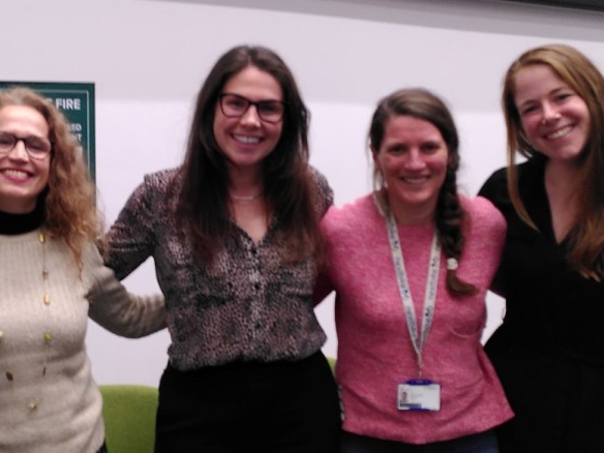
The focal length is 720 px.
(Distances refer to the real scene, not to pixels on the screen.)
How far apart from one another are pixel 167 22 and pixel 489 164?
6.38 ft

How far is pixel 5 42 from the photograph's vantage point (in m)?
2.31

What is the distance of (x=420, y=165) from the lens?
5.54 feet

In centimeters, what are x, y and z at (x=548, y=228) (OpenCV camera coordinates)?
(58, 0, 185)

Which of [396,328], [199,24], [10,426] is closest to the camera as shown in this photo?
[10,426]

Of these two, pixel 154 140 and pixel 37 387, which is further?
pixel 154 140

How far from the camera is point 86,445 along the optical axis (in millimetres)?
1511

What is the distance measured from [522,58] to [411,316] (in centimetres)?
68

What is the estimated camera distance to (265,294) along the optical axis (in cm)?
163

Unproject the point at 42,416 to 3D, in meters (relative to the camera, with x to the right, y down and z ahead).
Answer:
(-0.54, 0.39, 1.44)

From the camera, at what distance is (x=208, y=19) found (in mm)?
2811

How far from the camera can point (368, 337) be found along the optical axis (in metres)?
1.75

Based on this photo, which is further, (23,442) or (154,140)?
(154,140)

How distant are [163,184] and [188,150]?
10 centimetres

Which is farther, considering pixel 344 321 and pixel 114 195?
pixel 114 195

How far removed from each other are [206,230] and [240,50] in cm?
42

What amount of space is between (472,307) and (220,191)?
2.11ft

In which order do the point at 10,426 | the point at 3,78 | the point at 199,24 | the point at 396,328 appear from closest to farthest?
the point at 10,426 → the point at 396,328 → the point at 3,78 → the point at 199,24

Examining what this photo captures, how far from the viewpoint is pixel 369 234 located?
70.1 inches

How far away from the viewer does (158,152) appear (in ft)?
8.99

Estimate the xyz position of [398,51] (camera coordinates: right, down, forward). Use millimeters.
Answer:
(433, -808, 3451)

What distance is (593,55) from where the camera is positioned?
4.41 metres

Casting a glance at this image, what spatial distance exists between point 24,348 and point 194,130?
62 centimetres
